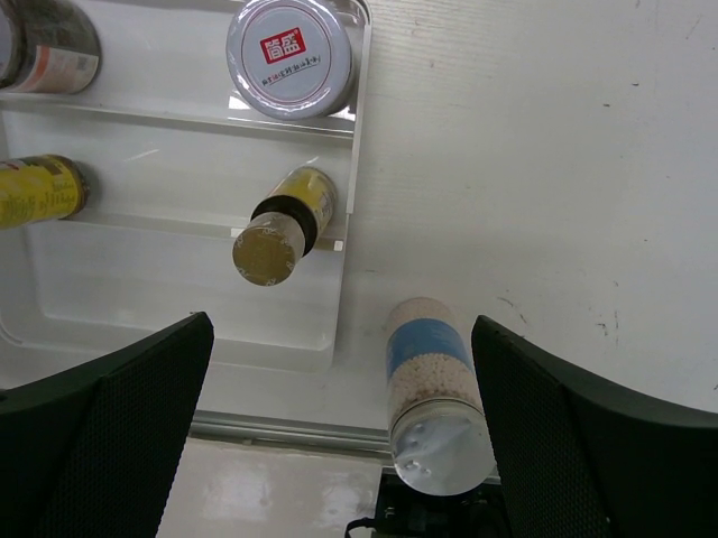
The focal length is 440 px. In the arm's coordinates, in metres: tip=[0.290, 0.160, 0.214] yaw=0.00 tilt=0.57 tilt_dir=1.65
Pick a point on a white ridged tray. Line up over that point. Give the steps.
White ridged tray: pixel (183, 159)
Spot straight below the gripper: (365, 214)
Error right in the picture ≈ -0.137 m
Error up in the picture ≈ 0.040 m
Picture right, in the arm's axes = (cos(yaw), sin(yaw)) = (cos(0.00), sin(0.00)) = (1.000, 0.000)
Picture up, in the arm's axes = (-sin(yaw), cos(yaw)) = (0.000, 1.000)
Move = error right * picture right + error up * picture up = -0.137 * (1.000, 0.000) + 0.040 * (0.000, 1.000) = (-0.137, 0.040) m
Target = tip + move = (0.290, 0.160) + (-0.137, 0.040) = (0.153, 0.200) m
Distance to move = sqrt((-0.137)^2 + 0.040^2) = 0.143 m
Lined up before moving (within 0.02 m)? 0.143 >= 0.02, so no
